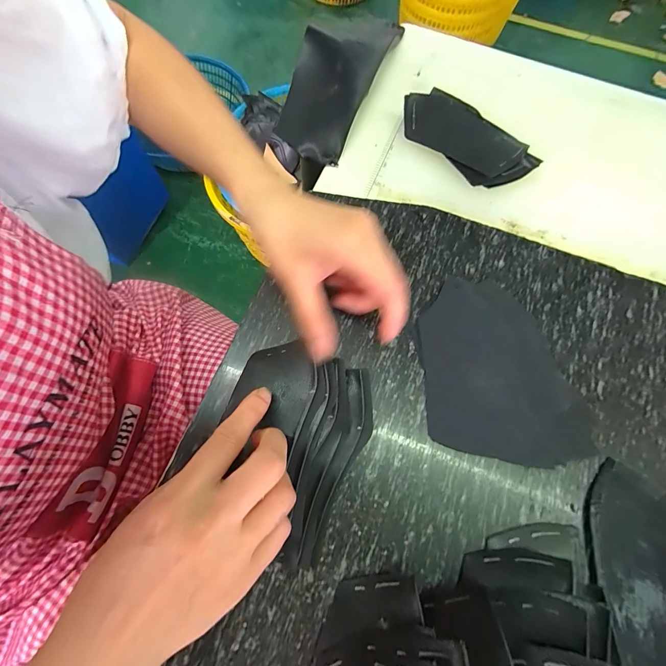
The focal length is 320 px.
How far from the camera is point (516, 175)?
30.6cm

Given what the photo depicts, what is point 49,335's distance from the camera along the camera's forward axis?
0.637ft

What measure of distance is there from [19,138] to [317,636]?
0.35 meters

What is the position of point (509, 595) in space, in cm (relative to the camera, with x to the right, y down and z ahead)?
(10.4, 15.4, 18.7)

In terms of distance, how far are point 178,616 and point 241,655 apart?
2.84 inches

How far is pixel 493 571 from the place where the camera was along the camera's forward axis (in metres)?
0.20

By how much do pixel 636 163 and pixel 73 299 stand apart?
1.890 feet

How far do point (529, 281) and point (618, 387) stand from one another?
0.346ft

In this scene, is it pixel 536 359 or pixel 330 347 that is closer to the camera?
pixel 330 347

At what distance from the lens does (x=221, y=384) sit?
0.24 metres

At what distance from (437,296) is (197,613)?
0.835ft

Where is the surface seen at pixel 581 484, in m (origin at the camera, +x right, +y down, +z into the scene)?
(0.177, 0.108, 0.226)

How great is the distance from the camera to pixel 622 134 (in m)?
0.36

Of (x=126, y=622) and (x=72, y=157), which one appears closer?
(x=126, y=622)

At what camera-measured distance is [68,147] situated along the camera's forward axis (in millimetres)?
213

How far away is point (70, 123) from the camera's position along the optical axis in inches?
8.32

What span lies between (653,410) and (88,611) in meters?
0.38

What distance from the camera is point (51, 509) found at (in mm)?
281

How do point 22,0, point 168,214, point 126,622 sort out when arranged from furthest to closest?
1. point 168,214
2. point 22,0
3. point 126,622

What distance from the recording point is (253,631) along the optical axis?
0.19 meters

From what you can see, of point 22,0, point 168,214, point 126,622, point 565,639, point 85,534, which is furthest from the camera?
point 168,214

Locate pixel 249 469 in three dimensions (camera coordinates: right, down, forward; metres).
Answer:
(-0.044, 0.071, 0.166)
